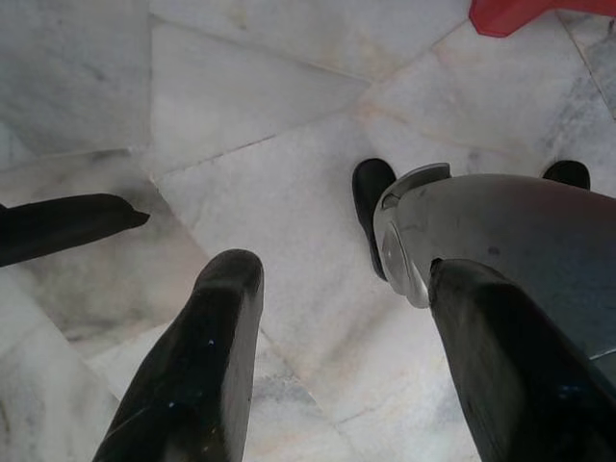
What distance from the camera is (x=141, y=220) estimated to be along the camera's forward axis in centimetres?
60.4

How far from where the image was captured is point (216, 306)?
70 millimetres

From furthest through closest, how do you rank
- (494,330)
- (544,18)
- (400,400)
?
(400,400) > (544,18) > (494,330)

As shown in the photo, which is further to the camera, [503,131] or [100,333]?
[100,333]

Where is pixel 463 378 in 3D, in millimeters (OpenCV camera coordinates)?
(33, 32, 85)

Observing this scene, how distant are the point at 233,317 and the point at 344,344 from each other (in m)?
0.632

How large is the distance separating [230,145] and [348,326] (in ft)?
1.171

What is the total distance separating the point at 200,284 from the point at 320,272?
0.577 metres

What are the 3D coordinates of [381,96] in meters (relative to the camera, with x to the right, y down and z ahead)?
(0.105, -0.204, 0.593)

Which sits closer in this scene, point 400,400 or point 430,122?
point 430,122

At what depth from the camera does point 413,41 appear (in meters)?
0.578

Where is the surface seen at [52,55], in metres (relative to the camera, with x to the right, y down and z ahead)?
(-0.417, -0.283, 0.624)

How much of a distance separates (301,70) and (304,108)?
5.5cm

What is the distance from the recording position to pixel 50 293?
69.9 centimetres

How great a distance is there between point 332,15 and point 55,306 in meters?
0.683

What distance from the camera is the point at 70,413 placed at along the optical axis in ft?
2.458

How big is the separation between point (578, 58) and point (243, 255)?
67.6 centimetres

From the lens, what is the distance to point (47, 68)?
2.063 feet

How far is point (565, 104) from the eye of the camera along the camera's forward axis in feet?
1.906

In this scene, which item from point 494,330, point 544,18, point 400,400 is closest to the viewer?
point 494,330

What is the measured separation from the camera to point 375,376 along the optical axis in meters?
0.676

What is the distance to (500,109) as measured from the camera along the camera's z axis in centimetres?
58.8

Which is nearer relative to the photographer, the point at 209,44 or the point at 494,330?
the point at 494,330
